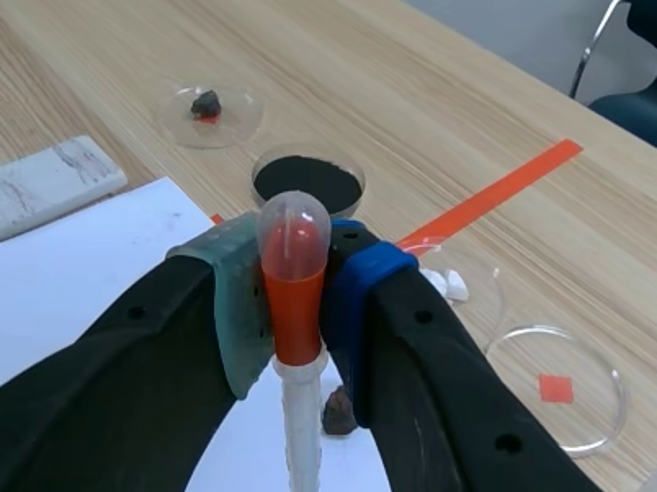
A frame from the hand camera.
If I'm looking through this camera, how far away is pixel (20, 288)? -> 16.8 inches
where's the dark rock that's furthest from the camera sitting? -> it's in a clear round dish on the wooden table.
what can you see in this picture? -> there's a dropper held in a black gripper, clear dishes, dark rocks, black powder, white chunks, white paper, orange-red tape, a marbled block and part of a chair.
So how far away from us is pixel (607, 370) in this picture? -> 16.5 inches
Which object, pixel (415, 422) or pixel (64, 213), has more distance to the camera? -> pixel (64, 213)
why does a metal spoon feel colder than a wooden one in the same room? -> metal conducts heat away from your hand faster than wood does.
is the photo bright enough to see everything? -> yes, bright and evenly lit
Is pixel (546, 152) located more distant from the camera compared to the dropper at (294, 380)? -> yes
